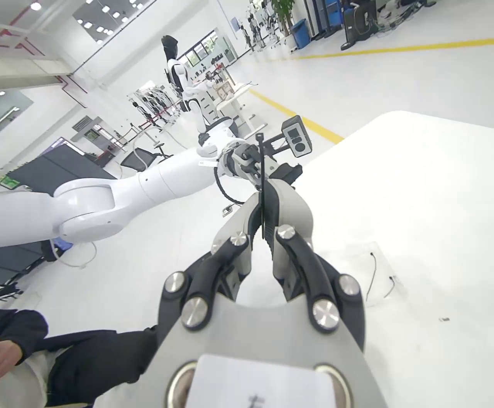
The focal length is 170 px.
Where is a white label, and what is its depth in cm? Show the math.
Position in the image: (262, 382)
Endpoints: (192, 381), (333, 381)
Apparent span = 333 - 192 = 141 px
Physical span ≈ 3.6 cm
Depth = focal length × physical span / apparent span = 170 × 3.6 / 141 = 4.3 cm
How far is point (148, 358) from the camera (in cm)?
65.7
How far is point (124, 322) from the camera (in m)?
1.50
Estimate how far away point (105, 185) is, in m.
0.34
